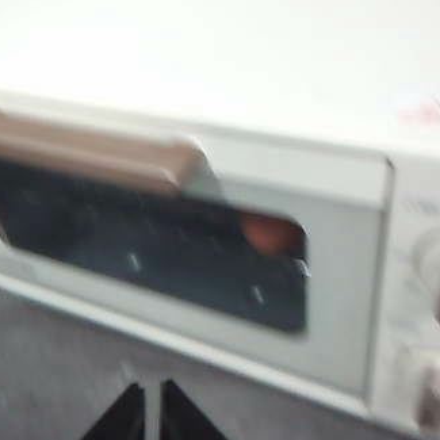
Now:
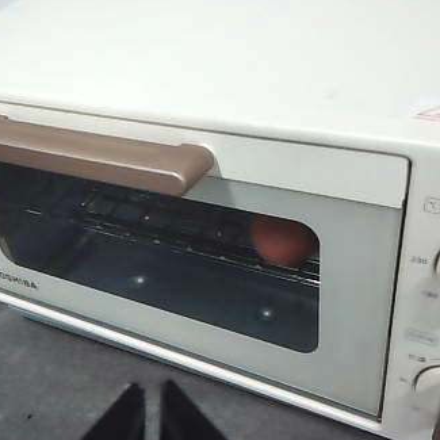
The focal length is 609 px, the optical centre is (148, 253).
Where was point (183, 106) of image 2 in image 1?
[174, 106]
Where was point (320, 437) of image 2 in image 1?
[309, 417]
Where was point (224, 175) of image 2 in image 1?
[215, 174]
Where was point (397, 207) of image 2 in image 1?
[379, 206]
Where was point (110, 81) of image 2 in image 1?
[102, 79]
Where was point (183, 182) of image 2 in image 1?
[176, 183]
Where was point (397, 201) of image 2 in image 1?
[379, 200]
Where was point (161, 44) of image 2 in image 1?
[153, 37]
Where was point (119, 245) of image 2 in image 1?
[115, 229]
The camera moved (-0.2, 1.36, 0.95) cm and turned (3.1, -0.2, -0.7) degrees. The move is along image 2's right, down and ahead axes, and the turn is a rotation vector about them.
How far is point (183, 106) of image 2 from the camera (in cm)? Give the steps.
Same point in image 1: (174, 106)
Lens distortion: small
Without the rotation = (174, 106) rotated by (-3.1, 0.2, 0.7) degrees = (177, 141)
Shift in y = 141 - 106 = 35 px
Pixels from centre = 141 - 253 = -112 px
Depth = (focal length * move down - pixels from centre * move ahead) / shift = (609 * 1.36 - (-112) * 0.95) / 35 = (828.24 - (-106.4)) / 35 = 934.64 / 35 = 26.7 cm
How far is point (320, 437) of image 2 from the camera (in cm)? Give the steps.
Same point in image 1: (309, 417)
Lens distortion: small
Without the rotation = (309, 417) rotated by (-3.1, 0.2, 0.7) degrees = (312, 455)
Shift in y = 455 - 437 = 18 px
Pixels from centre = 455 - 253 = 202 px
Depth = (focal length * move down - pixels from centre * move ahead) / shift = (609 * 1.36 - 202 * 0.95) / 18 = (828.24 - 191.9) / 18 = 636.34 / 18 = 35.4 cm
